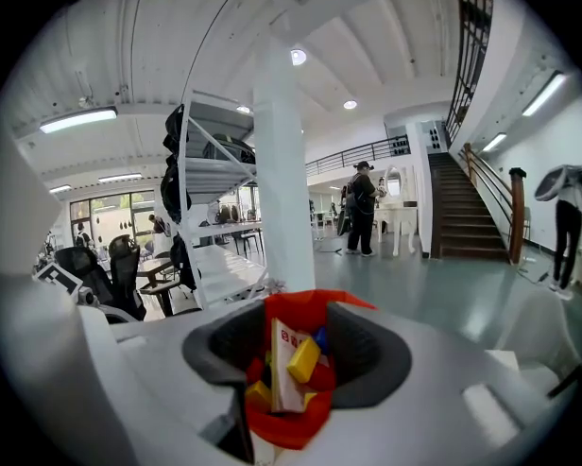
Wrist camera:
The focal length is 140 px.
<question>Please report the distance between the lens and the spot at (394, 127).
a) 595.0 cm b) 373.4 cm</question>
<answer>b) 373.4 cm</answer>
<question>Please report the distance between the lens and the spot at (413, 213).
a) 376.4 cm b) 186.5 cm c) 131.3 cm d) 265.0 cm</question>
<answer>b) 186.5 cm</answer>
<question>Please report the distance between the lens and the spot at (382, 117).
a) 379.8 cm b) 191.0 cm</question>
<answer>a) 379.8 cm</answer>
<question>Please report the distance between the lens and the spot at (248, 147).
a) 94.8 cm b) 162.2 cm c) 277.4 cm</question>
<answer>a) 94.8 cm</answer>
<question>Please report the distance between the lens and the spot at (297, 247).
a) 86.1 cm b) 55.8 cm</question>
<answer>a) 86.1 cm</answer>
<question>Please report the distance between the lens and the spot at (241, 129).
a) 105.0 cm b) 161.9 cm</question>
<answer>a) 105.0 cm</answer>
